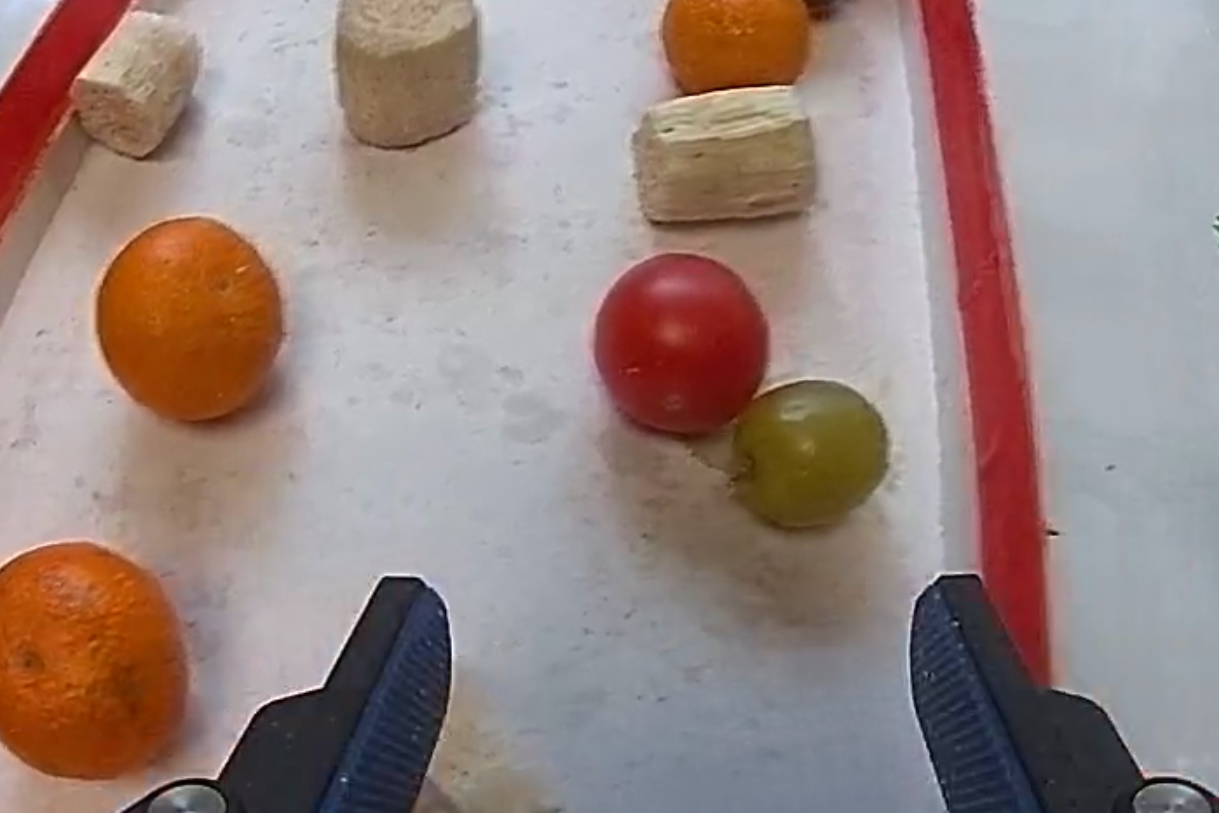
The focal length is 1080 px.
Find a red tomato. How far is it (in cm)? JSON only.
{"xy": [677, 332], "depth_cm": 18.4}
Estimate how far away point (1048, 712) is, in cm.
8.9
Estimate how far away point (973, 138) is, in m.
0.23
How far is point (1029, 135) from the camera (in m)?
0.27
